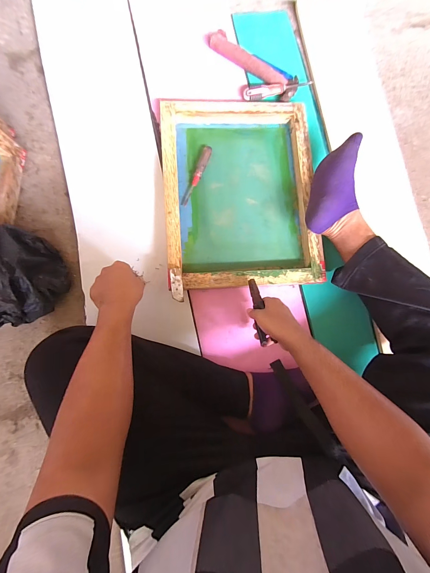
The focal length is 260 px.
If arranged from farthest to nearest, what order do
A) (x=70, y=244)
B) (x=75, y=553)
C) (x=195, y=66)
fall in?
(x=195, y=66)
(x=70, y=244)
(x=75, y=553)

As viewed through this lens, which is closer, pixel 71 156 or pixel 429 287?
pixel 429 287

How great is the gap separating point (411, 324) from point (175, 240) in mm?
510

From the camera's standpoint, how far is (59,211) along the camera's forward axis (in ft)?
2.044

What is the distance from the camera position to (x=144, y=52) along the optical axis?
0.664m

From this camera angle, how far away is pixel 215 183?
65.0cm

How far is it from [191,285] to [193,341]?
0.132 meters

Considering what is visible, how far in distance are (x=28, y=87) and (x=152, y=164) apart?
36.6cm

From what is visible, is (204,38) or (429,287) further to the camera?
(204,38)

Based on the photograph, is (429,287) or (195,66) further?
(195,66)

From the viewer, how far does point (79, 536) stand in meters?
0.240

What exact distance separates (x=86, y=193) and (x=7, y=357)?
41.3cm

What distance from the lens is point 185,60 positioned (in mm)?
686

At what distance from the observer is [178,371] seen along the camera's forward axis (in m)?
0.534

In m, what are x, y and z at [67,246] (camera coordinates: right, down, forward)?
(-0.353, -0.095, 0.618)

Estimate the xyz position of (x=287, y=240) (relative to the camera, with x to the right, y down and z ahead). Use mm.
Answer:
(183, -116, 656)

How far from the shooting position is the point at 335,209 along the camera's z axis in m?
0.584

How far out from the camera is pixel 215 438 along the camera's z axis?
0.504 metres

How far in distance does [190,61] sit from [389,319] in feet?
2.634

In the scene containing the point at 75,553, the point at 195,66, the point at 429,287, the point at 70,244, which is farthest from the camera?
the point at 195,66

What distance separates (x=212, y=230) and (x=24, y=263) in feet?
1.346

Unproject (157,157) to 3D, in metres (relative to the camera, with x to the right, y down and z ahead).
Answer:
(-0.144, -0.323, 0.650)

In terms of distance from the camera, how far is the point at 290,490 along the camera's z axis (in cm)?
34.1
